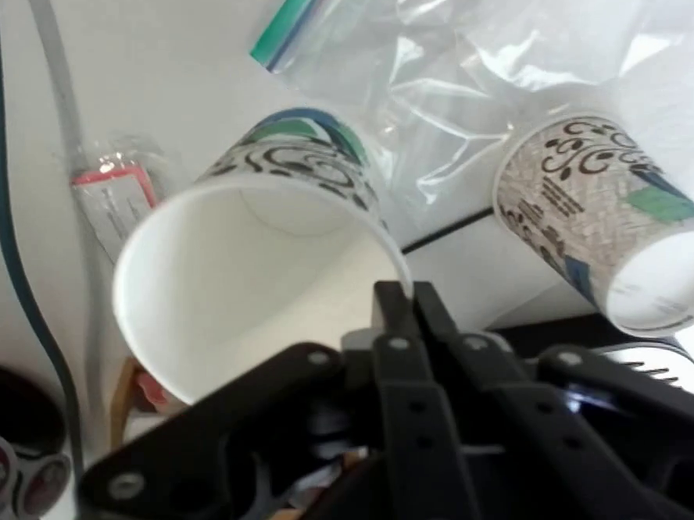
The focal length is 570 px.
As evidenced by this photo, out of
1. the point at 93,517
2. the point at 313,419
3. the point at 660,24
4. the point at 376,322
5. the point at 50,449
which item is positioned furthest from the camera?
the point at 50,449

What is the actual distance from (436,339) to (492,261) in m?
0.271

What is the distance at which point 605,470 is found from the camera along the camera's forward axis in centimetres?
8.3

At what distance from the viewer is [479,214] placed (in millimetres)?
373

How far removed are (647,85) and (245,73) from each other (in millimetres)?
224

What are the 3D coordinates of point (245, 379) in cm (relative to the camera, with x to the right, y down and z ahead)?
(-2.0, 2.4, 11.1)

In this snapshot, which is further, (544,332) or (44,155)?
(544,332)

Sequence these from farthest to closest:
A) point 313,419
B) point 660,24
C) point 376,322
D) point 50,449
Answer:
point 50,449, point 660,24, point 376,322, point 313,419

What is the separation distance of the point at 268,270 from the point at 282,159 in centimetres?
7.8

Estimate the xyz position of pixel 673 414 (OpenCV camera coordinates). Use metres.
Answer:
(0.058, 0.027, 0.107)

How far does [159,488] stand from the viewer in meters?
0.082

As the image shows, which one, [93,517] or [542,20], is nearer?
[93,517]

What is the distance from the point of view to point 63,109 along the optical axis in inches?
12.14

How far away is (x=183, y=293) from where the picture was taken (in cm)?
19.1

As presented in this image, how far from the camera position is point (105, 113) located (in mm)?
312

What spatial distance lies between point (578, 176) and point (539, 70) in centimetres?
6.6

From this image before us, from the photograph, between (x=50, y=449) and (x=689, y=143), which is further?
(x=50, y=449)

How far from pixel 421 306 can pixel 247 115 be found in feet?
0.682

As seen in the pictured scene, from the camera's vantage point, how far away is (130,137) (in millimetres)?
321

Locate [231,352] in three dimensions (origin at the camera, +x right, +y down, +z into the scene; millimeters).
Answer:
(-40, 32, 193)

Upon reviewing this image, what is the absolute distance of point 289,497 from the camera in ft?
0.369

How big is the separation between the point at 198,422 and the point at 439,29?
26.7 cm

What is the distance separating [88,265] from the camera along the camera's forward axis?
366 mm
